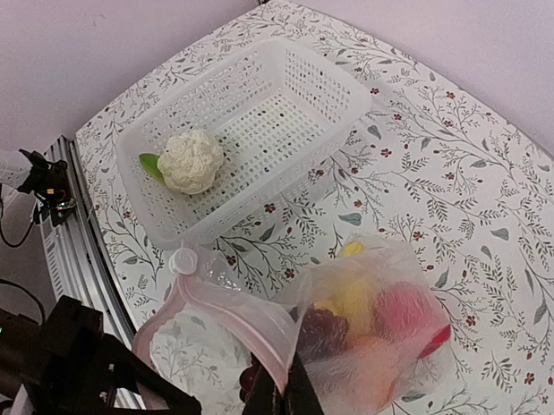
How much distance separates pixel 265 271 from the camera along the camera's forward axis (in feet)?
1.349

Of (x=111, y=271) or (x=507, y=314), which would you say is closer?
(x=507, y=314)

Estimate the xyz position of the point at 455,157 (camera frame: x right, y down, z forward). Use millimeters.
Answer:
(281, -78, 419)

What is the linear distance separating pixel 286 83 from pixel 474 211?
1.278ft

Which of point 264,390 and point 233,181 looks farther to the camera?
point 233,181

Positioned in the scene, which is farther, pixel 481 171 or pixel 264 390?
pixel 481 171

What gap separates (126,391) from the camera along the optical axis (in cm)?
36.6

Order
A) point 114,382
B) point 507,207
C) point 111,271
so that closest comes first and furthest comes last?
point 114,382 < point 507,207 < point 111,271

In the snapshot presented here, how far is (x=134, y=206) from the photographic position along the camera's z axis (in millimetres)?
382

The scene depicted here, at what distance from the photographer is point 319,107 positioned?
1.597 feet

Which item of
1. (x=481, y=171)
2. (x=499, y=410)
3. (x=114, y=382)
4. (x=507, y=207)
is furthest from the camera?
(x=481, y=171)

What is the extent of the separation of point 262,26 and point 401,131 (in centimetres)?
48.1

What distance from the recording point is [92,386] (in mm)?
129

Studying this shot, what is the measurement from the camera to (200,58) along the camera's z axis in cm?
68.4

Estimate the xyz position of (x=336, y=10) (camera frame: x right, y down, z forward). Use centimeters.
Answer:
(14.4, -48.0, 62.7)

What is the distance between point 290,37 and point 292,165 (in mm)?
458

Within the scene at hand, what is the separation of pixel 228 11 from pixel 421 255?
2.770 ft

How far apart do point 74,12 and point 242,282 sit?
72.7 cm

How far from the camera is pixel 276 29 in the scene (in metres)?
0.673

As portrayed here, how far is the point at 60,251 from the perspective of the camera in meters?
0.516

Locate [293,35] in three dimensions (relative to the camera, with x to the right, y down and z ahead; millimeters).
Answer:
(38, -409, 645)

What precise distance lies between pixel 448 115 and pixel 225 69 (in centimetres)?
39.6

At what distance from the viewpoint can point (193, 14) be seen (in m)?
0.725
